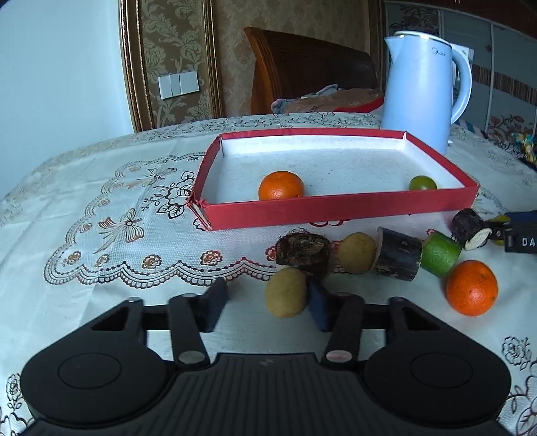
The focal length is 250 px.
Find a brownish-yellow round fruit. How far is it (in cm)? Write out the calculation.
Pixel: (286, 288)
Edge pixels: (285, 268), (285, 317)
Apparent size = 317 - 268 = 49 px
True size ≈ 3.0 cm
Distance = focal length × true size / apparent size = 250 × 3.0 / 49 = 15.3 cm
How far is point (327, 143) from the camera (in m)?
0.371
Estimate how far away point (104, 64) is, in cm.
59.5
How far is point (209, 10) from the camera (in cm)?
75.0
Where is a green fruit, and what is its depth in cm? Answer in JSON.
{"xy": [420, 182], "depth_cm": 23.2}
